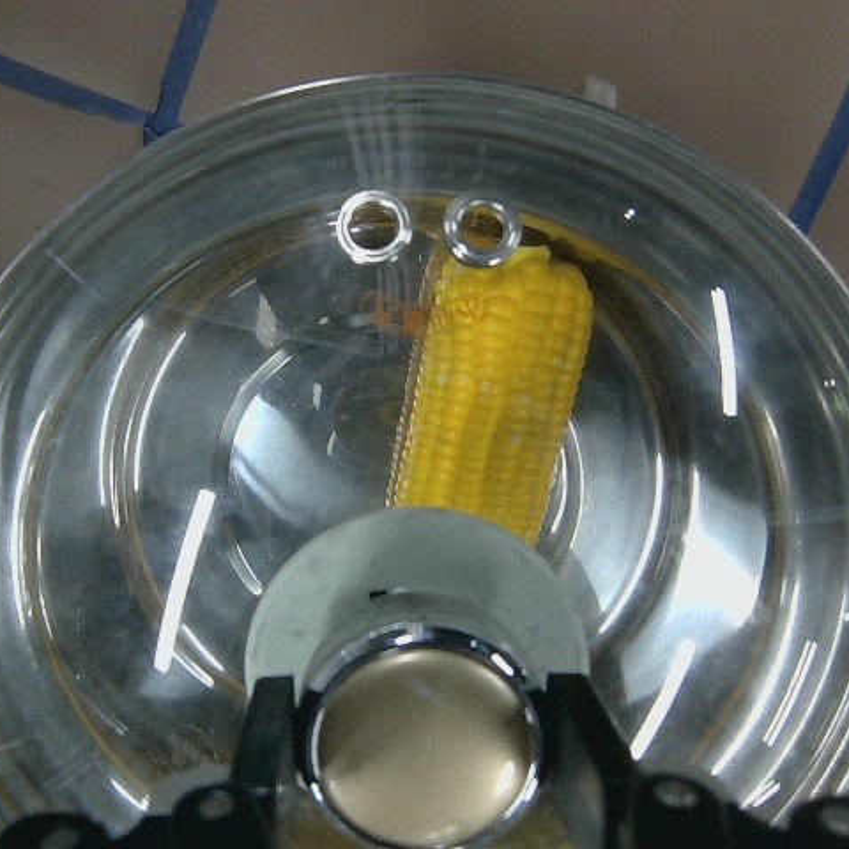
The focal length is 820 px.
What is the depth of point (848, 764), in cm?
20.6
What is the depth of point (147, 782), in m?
0.234
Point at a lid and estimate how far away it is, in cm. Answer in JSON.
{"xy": [168, 402], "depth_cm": 25.9}
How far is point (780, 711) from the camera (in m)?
0.217
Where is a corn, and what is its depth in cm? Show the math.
Position in the image: (494, 375)
Opposite edges: (415, 363), (573, 405)
Size in the image = sqrt((573 - 415)**2 + (405 - 363)**2) = 163 px
Physical size ~ 4.9 cm
Depth = focal length * physical size / size in the image = 820 * 4.9 / 163 = 24.7 cm
